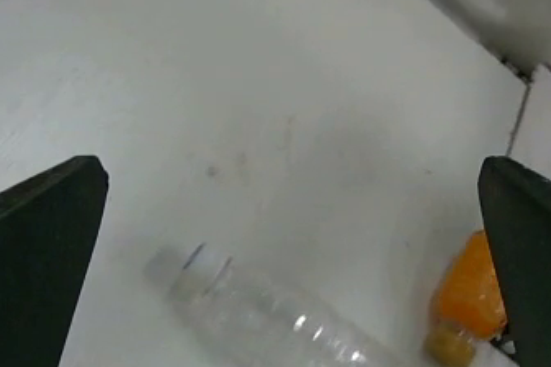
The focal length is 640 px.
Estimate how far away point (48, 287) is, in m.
0.115
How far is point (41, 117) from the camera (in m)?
0.478
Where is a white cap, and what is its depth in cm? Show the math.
Pixel: (174, 272)
Edges: (159, 249), (212, 286)
Apparent size = √((212 - 159)² + (286 - 249)²) = 65 px
Physical size ≈ 4.9 cm
Depth = focal length · physical size / apparent size = 640 · 4.9 / 65 = 48.2 cm
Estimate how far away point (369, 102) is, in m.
0.659
